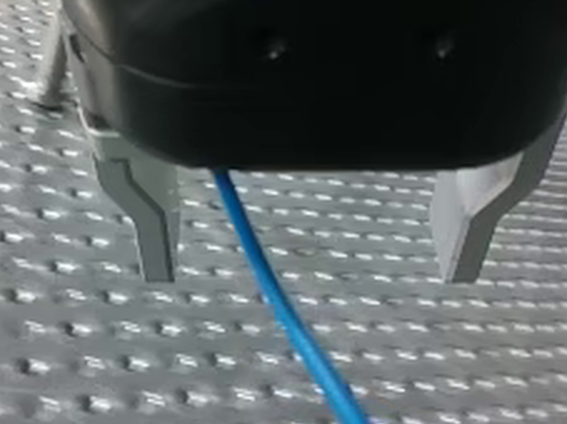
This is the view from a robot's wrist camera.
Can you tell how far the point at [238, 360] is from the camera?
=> About 23.3 centimeters from the camera.
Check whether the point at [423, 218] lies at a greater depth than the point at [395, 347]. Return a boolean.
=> true
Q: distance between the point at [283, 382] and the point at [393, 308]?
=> Looks like 7.4 centimeters.
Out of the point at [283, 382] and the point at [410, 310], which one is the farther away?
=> the point at [410, 310]
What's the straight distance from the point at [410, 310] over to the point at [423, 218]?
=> I'd say 8.2 centimeters.
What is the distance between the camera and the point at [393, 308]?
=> 29.2 centimeters, roughly.
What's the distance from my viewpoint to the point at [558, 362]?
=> About 30.3 centimeters.
